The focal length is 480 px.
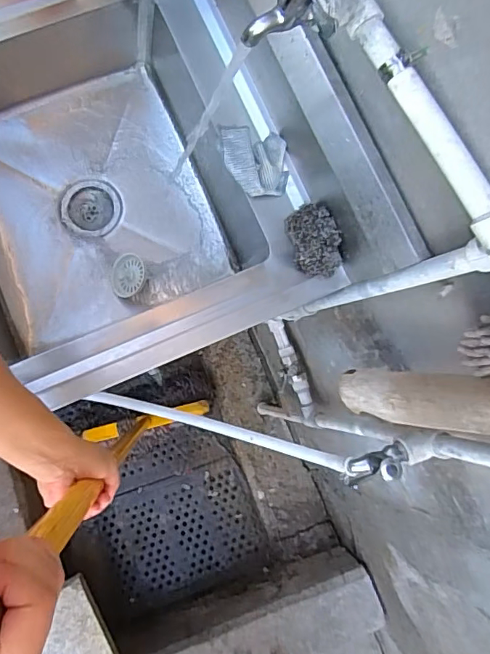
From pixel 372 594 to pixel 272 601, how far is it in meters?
0.233

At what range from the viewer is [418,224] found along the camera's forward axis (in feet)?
1.885

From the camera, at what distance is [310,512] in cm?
143.2

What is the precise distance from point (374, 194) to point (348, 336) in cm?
34.4

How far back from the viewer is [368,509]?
1.168 meters

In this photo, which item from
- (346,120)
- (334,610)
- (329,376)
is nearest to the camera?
(346,120)

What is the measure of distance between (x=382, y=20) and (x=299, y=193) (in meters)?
0.261

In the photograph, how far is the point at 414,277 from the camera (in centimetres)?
58.4

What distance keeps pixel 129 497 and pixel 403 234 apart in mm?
1104

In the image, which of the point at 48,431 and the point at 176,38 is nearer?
the point at 48,431

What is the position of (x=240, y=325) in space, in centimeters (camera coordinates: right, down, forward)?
(-1.5, -0.9, 65.7)

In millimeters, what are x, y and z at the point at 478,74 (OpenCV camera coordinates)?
(196, -225, 437)

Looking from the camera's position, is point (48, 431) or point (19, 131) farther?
point (19, 131)

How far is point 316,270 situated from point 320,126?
0.603 ft

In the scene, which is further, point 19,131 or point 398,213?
point 19,131

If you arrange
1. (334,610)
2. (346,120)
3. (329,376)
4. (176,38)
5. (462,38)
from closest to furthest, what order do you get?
(462,38) → (346,120) → (176,38) → (329,376) → (334,610)

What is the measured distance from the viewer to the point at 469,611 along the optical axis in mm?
915

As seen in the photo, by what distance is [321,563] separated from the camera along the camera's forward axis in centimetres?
137.6

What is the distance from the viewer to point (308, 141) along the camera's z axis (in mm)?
671

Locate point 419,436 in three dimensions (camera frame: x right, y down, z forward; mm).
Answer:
(212, 131, 703)

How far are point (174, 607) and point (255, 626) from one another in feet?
0.783

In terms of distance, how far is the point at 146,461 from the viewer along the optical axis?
1.359 meters

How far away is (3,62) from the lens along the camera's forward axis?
24.11 inches
